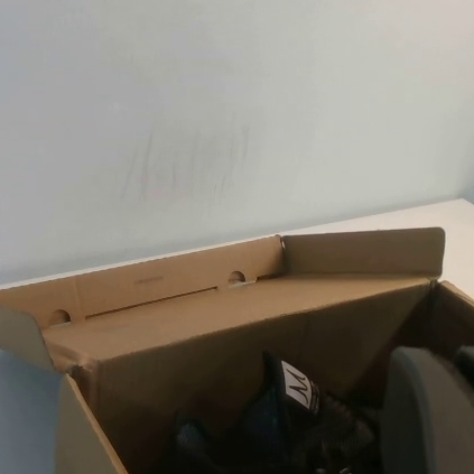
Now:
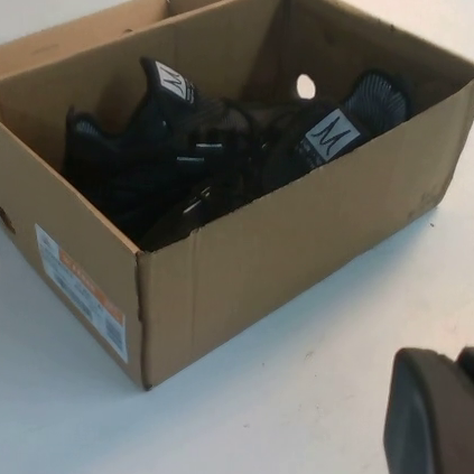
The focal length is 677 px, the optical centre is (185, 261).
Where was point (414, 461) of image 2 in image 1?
on the gripper
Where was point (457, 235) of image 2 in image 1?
out of view
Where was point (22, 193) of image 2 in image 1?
out of view
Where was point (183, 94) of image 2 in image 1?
[307, 403]
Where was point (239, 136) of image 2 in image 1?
[366, 462]
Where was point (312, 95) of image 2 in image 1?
hidden
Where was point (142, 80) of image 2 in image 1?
[259, 366]
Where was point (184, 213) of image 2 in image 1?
out of view
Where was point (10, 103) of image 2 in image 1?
[110, 383]
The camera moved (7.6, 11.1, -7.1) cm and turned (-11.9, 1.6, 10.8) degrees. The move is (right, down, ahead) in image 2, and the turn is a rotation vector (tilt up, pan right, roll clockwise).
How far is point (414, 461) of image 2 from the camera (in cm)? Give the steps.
Same point in image 1: it moves with the camera, so can't triangulate
Depth: about 9.6 cm
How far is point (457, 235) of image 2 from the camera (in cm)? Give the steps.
Same point in image 1: out of view, so can't triangulate
Depth: about 54.3 cm
